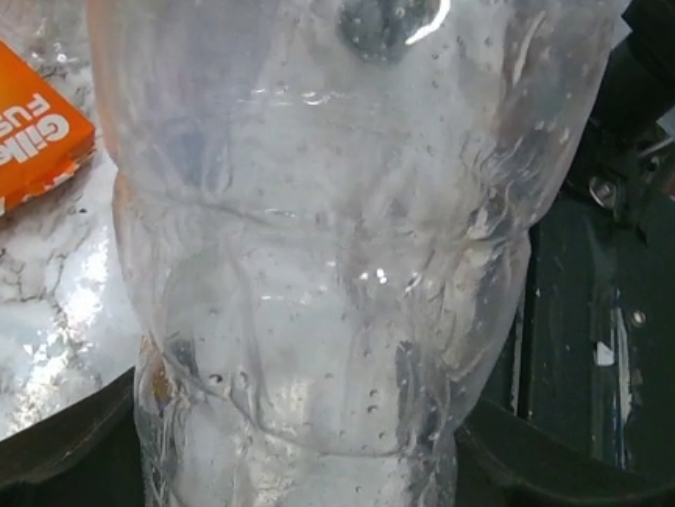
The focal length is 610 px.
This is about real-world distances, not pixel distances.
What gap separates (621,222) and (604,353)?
0.374ft

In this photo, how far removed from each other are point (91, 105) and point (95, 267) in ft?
0.303

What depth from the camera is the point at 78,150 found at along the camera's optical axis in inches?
10.49

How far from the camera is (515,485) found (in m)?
0.066

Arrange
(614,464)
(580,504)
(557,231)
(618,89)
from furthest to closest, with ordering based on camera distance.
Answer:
1. (618,89)
2. (557,231)
3. (614,464)
4. (580,504)

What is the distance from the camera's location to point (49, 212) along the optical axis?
0.268 meters

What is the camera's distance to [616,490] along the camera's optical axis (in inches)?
2.57

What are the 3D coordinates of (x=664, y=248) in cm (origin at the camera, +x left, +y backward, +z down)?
(-23.9, -45.0, -0.3)

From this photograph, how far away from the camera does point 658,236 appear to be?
45.6 centimetres

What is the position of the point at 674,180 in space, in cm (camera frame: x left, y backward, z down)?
(-27.4, -50.5, -5.9)

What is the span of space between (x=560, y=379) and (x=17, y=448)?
0.324 m

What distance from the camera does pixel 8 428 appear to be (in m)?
0.219

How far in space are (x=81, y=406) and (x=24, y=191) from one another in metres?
0.177

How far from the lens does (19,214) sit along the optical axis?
262 millimetres

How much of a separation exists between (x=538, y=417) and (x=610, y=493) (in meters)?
0.289

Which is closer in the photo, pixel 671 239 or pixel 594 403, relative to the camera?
pixel 594 403

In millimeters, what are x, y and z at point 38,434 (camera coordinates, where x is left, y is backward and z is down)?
(44, -87, 27)

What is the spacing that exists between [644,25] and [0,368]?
1.408 ft

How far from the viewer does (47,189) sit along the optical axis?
253mm

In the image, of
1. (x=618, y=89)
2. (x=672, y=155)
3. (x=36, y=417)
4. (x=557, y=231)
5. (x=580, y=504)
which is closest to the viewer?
(x=580, y=504)

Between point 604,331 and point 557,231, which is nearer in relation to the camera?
point 604,331

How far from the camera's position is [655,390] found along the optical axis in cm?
37.2
